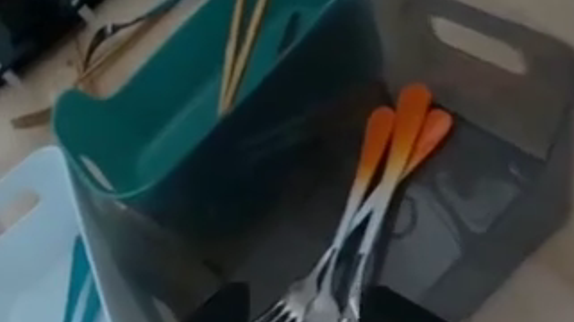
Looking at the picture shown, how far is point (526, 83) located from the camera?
0.26 m

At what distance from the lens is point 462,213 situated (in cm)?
29.6

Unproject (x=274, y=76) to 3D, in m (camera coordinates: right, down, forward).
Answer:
(-0.007, -0.044, 0.312)

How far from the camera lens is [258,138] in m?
0.33

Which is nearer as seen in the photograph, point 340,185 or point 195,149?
point 195,149

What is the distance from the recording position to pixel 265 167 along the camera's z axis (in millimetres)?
342

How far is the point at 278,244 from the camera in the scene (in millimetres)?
336

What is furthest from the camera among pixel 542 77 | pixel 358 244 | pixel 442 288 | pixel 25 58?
pixel 25 58

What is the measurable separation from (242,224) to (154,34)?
26.7 centimetres

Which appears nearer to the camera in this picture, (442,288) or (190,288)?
(442,288)

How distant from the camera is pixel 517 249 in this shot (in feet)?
0.89

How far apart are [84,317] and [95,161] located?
0.10 meters

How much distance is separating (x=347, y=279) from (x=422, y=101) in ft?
0.36

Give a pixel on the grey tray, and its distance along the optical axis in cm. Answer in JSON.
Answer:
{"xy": [508, 124], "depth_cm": 29.9}

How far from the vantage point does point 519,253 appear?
271 mm

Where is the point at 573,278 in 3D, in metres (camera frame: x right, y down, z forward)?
(0.125, 0.052, 0.255)

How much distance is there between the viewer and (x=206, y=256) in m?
0.34

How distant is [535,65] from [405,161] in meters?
0.09
